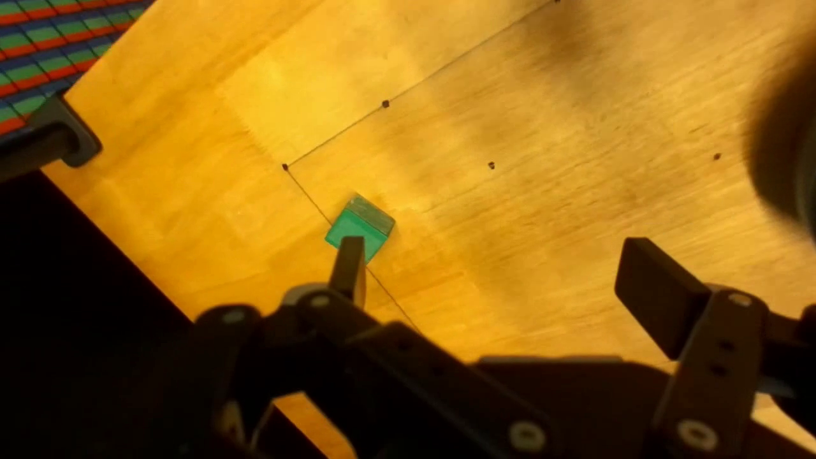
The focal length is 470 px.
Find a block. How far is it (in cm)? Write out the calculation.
Pixel: (360, 223)
Edge pixels: (338, 215), (383, 245)
Size in pixels = √((383 - 338)² + (245 - 215)²) = 54 px
True size ≈ 4.2 cm
Distance = focal length × true size / size in pixels = 470 × 4.2 / 54 = 36.6 cm
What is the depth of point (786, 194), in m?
0.307
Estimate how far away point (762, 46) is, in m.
0.272
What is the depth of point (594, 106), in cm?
30.8
